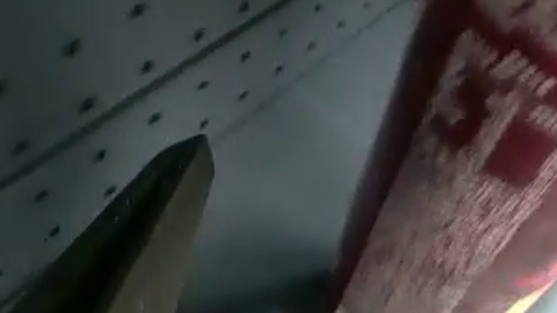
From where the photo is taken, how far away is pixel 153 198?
10.8cm

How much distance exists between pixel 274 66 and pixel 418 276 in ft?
0.531

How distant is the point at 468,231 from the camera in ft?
0.437

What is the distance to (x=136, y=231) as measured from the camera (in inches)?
3.98

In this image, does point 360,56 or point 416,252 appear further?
point 360,56

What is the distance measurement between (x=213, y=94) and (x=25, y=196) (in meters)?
0.083

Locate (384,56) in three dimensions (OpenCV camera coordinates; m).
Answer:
(0.059, -0.055, 0.342)

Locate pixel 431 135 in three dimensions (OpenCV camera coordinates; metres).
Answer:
(0.032, -0.005, 0.128)

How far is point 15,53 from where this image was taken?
0.179 meters

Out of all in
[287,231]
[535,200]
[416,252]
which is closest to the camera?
[535,200]

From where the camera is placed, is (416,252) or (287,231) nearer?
(416,252)

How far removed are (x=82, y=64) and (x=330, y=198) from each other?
128 millimetres

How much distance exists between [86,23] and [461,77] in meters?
0.119

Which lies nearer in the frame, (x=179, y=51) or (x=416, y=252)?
(x=416, y=252)

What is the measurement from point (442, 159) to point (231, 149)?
0.175 metres

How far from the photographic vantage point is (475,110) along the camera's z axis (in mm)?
115

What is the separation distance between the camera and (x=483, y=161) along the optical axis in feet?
0.391

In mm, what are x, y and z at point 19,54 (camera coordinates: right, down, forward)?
(-67, -26, 181)

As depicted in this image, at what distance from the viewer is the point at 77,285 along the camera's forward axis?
9.0 centimetres

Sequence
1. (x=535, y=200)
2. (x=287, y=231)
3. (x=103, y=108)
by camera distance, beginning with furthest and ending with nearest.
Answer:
(x=287, y=231) → (x=103, y=108) → (x=535, y=200)

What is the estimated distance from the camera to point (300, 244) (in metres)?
0.272

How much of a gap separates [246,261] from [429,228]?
13.5 cm

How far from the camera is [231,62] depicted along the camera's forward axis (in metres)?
0.263
